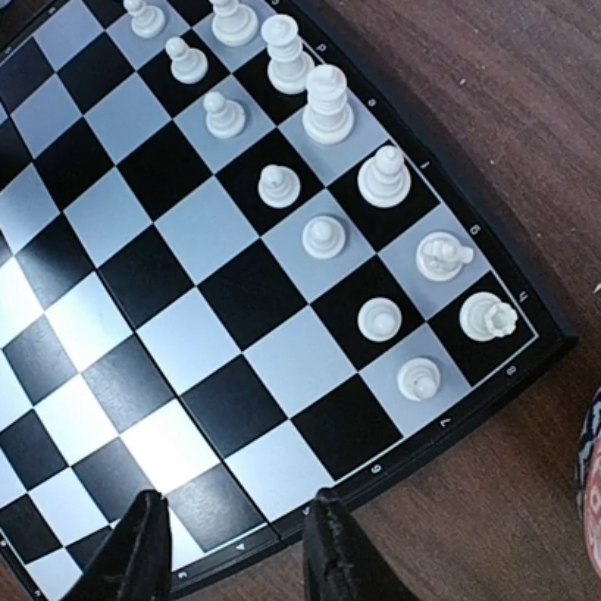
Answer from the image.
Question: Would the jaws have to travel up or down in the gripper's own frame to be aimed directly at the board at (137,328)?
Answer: It's down.

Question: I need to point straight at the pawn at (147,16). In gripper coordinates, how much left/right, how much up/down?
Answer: Move the gripper 3.8 centimeters to the left and 9.8 centimeters up.

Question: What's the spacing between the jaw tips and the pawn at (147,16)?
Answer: It's 19.6 centimeters.

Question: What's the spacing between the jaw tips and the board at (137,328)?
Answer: It's 11.5 centimeters.

